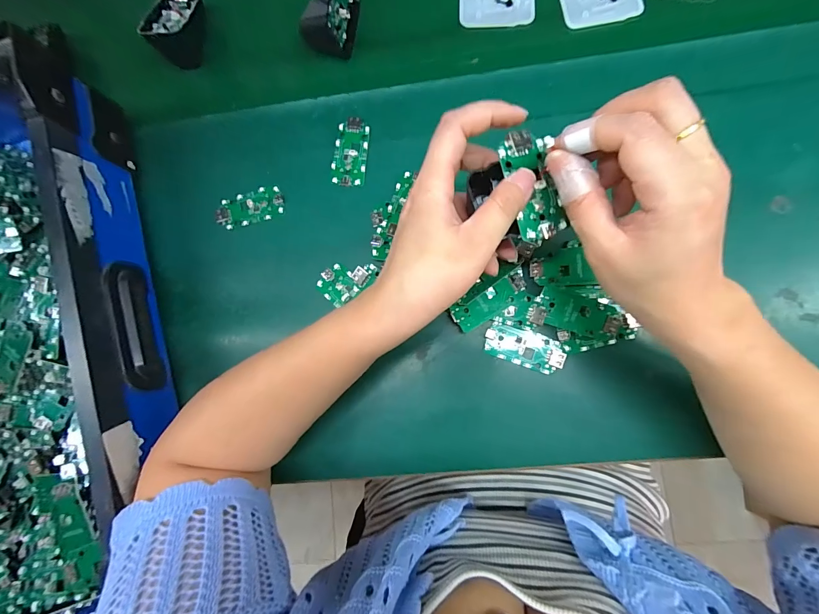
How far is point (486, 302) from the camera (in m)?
0.288
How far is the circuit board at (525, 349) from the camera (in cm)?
29.4
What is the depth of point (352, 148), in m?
0.328
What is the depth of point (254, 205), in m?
0.329
